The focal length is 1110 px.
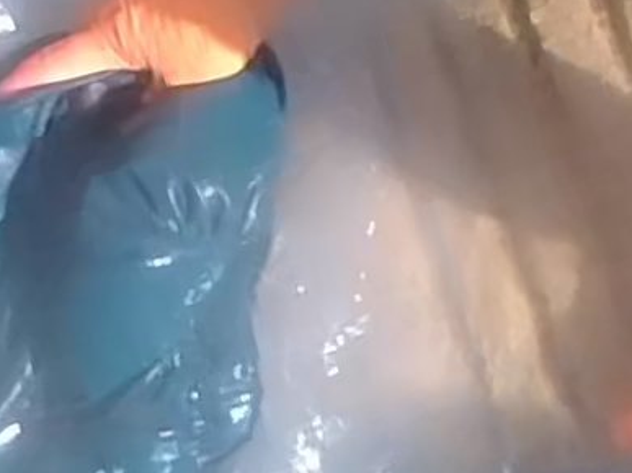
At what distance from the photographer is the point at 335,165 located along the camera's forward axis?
0.559 metres

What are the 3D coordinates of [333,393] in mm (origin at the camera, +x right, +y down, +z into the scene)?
(9, 76, 537)

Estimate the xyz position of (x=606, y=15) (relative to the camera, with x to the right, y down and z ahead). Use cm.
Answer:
(14.7, -11.2, 56.2)

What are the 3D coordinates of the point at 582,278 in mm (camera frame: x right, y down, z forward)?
(131, 20, 546)

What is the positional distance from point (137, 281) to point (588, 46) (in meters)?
0.254

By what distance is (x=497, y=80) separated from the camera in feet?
1.860

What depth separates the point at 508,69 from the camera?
567 mm

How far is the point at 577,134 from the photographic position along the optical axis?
0.556 meters

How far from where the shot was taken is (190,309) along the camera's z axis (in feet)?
1.748

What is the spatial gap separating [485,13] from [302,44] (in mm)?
98

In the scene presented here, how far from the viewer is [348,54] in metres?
0.576

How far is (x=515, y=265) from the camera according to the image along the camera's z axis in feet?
1.825

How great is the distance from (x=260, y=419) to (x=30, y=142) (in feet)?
0.590

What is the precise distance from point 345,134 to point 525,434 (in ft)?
0.570

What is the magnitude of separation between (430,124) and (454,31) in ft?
0.178

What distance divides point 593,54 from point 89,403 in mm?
305

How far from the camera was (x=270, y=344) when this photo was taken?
1.763ft

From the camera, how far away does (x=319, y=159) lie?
21.98 inches
